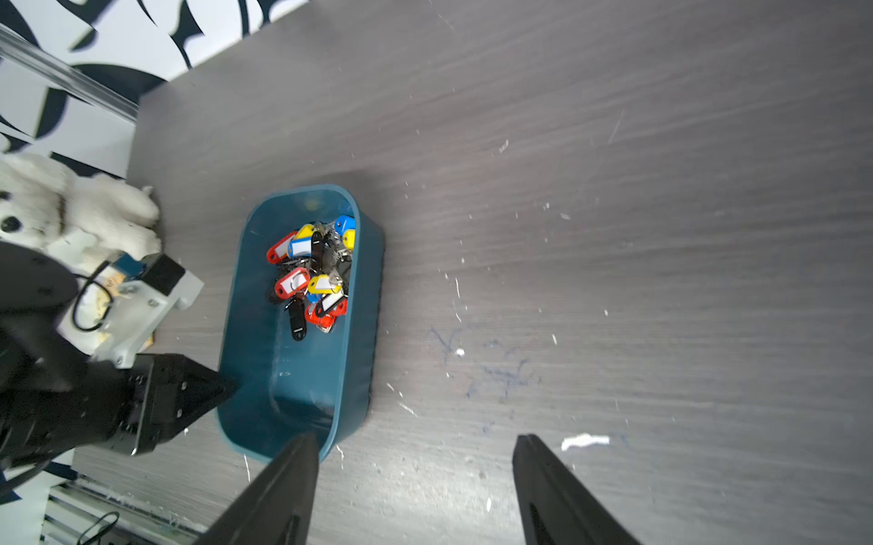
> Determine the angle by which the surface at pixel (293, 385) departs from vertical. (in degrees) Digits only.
82
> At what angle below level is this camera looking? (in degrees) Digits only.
64
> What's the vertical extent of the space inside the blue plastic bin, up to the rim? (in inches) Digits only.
2.5
